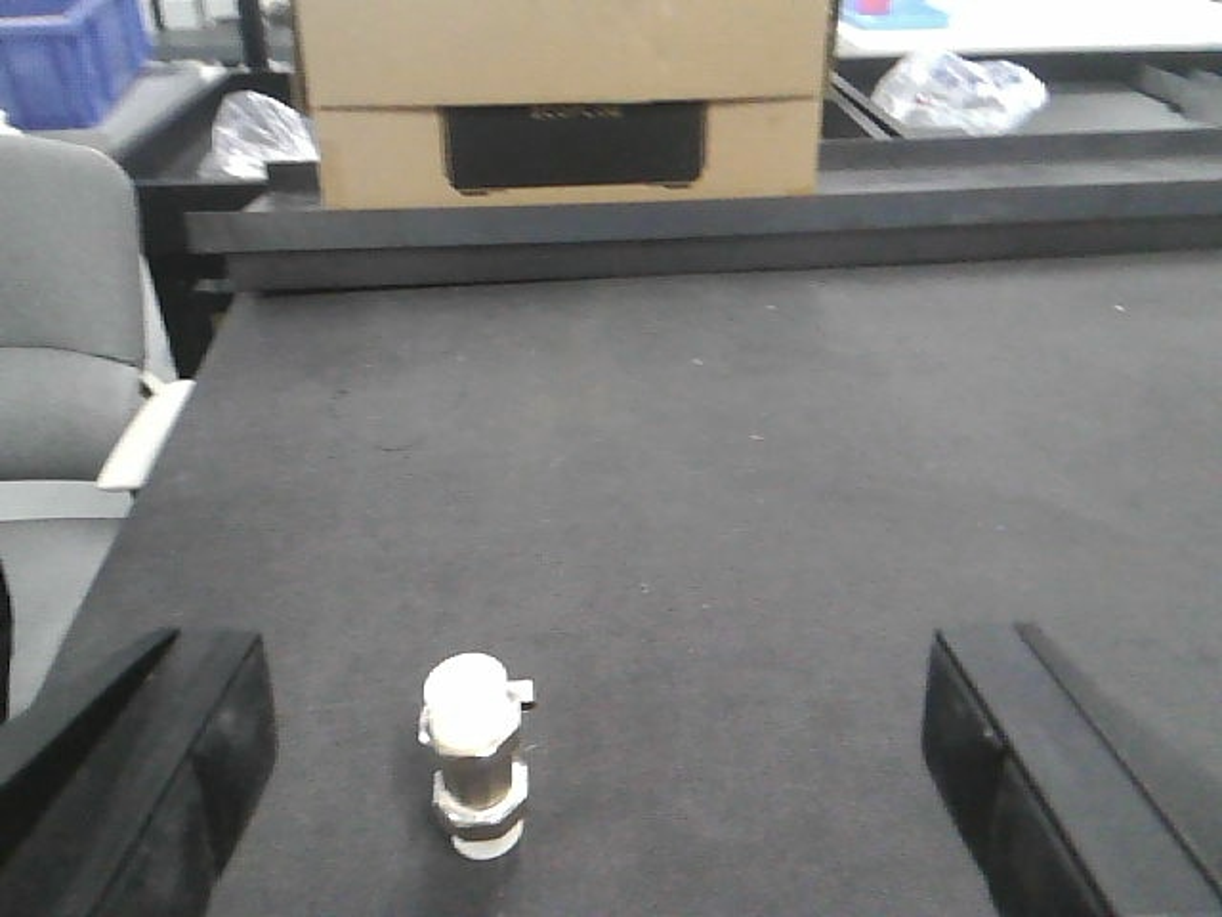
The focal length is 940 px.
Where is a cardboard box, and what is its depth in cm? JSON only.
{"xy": [451, 104], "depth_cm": 82.0}
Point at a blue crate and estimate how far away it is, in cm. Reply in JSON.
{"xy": [69, 52], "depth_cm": 131.4}
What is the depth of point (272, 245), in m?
0.842
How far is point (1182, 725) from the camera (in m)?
0.469
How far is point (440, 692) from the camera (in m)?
0.373
